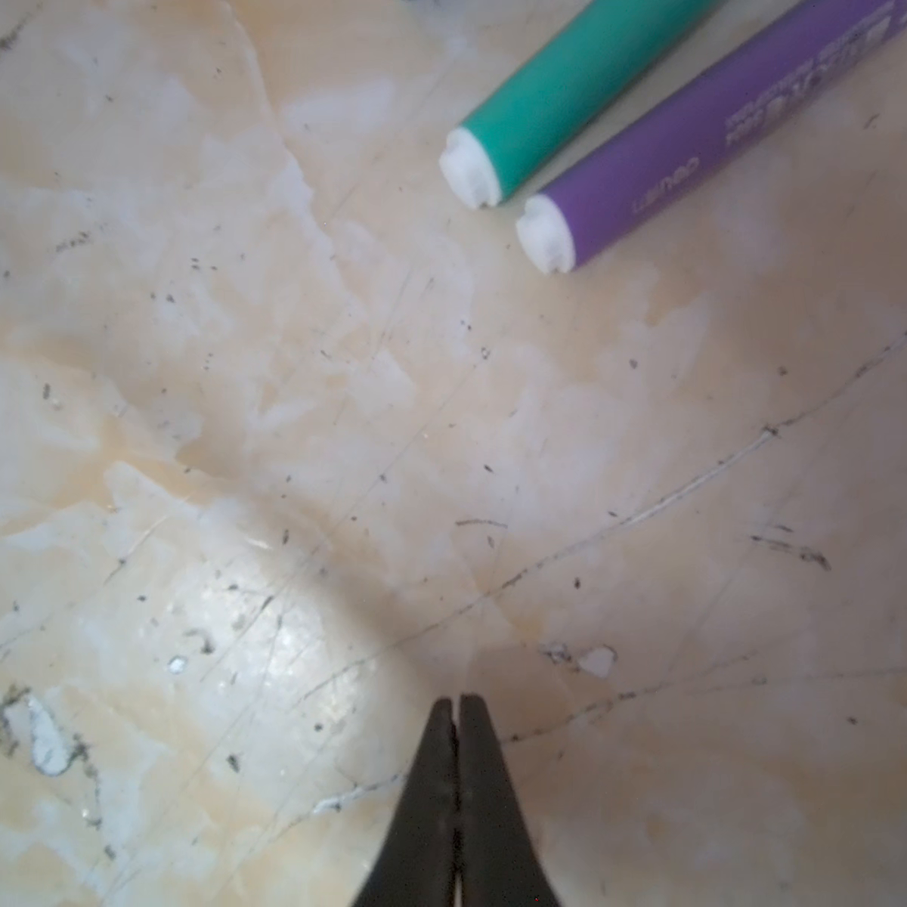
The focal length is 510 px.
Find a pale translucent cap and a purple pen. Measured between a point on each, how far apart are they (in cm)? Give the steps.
Pale translucent cap: at (546, 237), depth ≈ 9.8 cm
Purple pen: at (738, 99), depth ≈ 10.0 cm
Offset across the image ≈ 4.6 cm
Depth offset = 10.0 - 9.8 = 0.2 cm
Distance = √(offset across the image² + depth offset²) = √(4.6² + 0.2²) = 4.6 cm
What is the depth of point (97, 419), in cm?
11.1
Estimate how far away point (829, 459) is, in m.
0.104
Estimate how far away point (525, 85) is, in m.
0.099
